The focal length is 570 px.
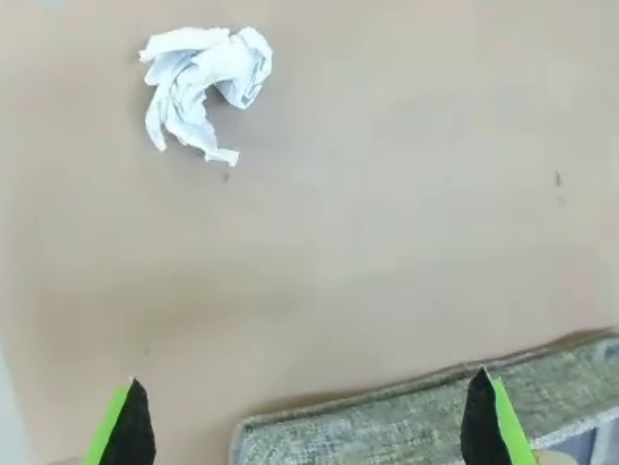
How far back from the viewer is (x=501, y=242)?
313 millimetres

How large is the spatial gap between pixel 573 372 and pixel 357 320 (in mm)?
128

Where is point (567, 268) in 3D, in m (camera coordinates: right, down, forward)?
(0.158, 0.021, 0.326)

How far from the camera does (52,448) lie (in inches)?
10.72

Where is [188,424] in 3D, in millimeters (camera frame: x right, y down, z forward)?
(-63, 102, 287)

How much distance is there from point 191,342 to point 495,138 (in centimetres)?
19.5

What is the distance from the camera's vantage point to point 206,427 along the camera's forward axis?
0.949 feet

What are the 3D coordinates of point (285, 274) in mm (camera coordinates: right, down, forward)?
(-12, 21, 288)

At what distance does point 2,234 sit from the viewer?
25.4cm

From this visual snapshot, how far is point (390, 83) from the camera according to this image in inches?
11.28

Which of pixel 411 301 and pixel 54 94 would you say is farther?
pixel 411 301

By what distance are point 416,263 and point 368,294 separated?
3.1cm

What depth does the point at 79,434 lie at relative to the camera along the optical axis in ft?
0.900

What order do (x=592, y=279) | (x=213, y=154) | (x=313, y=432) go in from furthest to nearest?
(x=592, y=279) > (x=313, y=432) > (x=213, y=154)

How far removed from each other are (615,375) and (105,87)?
1.014 ft

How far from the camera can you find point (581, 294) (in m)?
0.331

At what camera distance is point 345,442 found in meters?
0.260

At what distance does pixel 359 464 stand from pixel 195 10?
0.226m

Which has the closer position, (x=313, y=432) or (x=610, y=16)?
(x=313, y=432)

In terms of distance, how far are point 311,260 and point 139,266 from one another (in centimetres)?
8.6

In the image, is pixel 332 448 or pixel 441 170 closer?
pixel 332 448

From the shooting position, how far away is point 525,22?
0.981 ft

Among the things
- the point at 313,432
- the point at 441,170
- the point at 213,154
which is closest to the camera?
the point at 213,154
